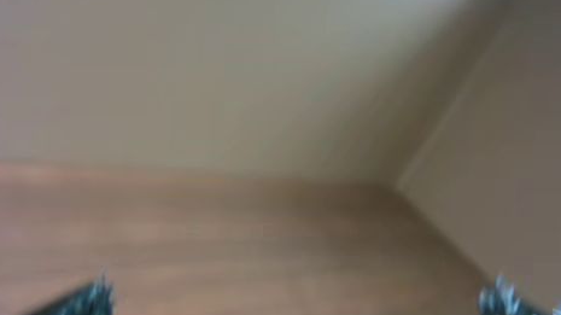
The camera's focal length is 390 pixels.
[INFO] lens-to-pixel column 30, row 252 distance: 49.6 cm.
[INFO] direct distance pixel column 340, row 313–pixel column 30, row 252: 44.5 cm.
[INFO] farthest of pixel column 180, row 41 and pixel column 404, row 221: Pixel column 404, row 221.
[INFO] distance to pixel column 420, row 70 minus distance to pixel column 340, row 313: 31.9 cm.
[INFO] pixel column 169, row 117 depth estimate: 71.3 cm.
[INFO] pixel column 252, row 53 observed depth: 71.1 cm.
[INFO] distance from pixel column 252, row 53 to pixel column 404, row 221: 57.3 cm.
